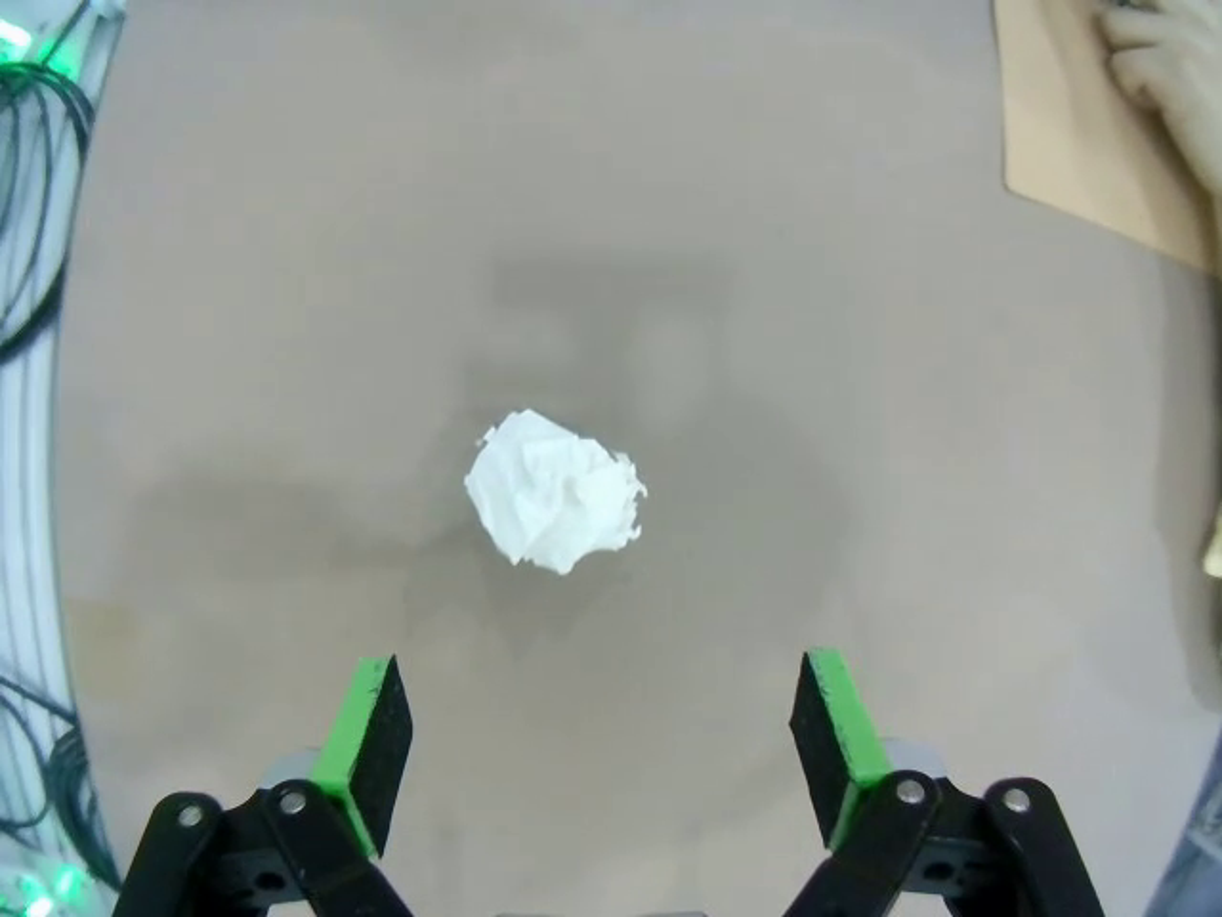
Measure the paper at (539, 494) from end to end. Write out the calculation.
Real size: about 5.5 cm
Opposite edges: (474, 463), (634, 540)
Apparent size = sqrt((634 - 474)^2 + (540 - 463)^2) = 178 px
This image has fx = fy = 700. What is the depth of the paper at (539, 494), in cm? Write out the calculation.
Depth = focal length * real size / apparent size = 700 * 5.5 / 178 = 21.6 cm
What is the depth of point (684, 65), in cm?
21.7
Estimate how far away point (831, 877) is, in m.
0.076
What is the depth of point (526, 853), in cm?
24.6
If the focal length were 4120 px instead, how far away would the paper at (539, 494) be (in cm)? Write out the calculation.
Depth = focal length * real size / apparent size = 4120 * 5.5 / 178 = 127.3 cm
